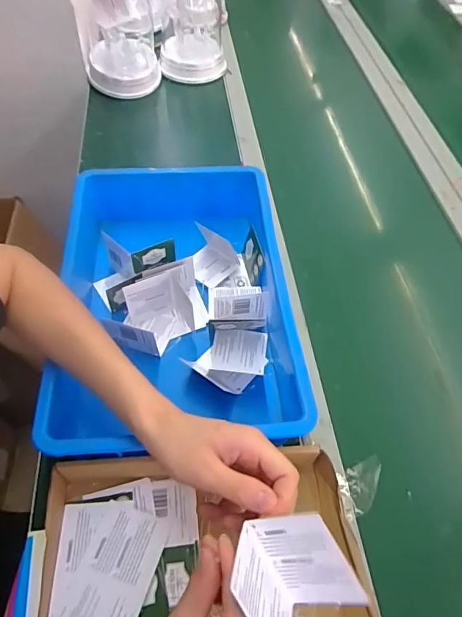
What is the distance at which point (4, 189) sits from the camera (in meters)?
1.108

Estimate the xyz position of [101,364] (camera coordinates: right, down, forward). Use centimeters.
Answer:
(-11.9, 5.2, 38.8)

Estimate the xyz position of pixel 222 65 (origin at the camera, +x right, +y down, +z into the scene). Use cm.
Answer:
(-1.9, -55.1, 97.0)

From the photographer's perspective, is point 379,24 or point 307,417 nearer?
point 307,417

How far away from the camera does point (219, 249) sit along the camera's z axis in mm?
655

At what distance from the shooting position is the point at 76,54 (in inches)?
35.17

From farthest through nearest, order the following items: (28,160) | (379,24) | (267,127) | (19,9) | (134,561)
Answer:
(267,127), (379,24), (28,160), (19,9), (134,561)

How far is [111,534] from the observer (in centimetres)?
41.7

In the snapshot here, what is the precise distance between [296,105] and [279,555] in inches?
85.08

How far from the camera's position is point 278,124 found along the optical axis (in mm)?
2153

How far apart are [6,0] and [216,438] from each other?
0.928 meters

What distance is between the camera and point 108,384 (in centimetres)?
38.2

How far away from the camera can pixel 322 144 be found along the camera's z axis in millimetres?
2022

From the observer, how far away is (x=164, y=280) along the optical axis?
1.781 ft

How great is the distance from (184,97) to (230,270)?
51.7cm

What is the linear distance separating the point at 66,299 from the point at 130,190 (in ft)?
0.939

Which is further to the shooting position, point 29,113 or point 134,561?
point 29,113

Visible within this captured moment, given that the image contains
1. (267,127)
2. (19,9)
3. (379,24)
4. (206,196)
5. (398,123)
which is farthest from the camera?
(267,127)

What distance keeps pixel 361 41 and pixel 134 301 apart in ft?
3.416

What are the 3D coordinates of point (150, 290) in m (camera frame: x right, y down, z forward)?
(-0.103, -0.023, 0.544)

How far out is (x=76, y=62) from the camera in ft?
2.965

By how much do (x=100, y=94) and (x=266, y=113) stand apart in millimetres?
1472

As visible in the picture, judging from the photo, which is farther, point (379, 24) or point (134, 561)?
point (379, 24)
